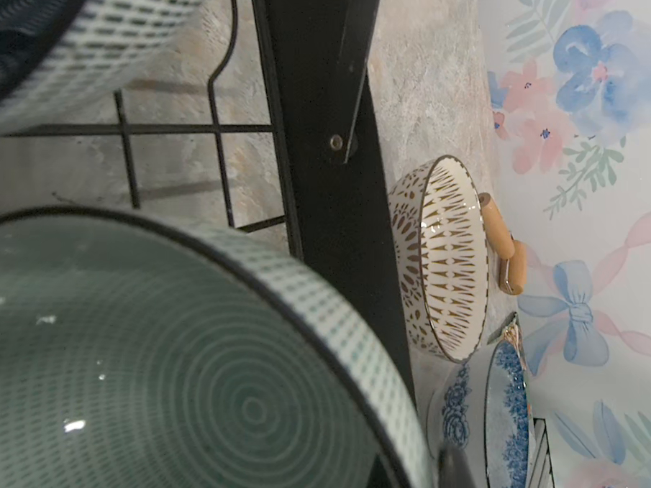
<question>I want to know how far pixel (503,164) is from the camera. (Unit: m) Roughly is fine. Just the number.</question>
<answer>0.64</answer>
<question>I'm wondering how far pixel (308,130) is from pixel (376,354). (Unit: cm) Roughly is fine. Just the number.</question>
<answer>14</answer>
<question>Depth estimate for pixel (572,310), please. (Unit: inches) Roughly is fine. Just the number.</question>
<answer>25</answer>
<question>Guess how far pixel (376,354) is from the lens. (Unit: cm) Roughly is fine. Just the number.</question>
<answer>8</answer>
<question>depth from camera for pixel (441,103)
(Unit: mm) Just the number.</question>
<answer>432</answer>
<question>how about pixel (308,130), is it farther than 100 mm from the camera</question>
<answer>Yes</answer>
